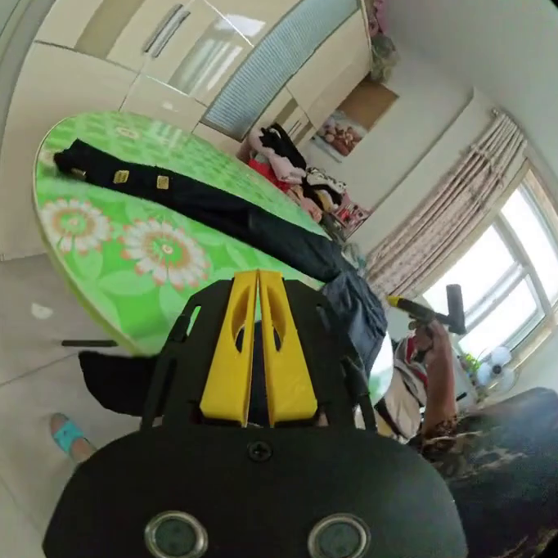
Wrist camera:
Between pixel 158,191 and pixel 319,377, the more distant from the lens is pixel 158,191.
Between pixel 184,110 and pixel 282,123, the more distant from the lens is pixel 282,123.
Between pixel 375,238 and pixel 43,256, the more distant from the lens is pixel 375,238.
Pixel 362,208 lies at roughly 220.8 centimeters from the camera.
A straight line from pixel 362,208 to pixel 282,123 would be 117.5 centimeters long.
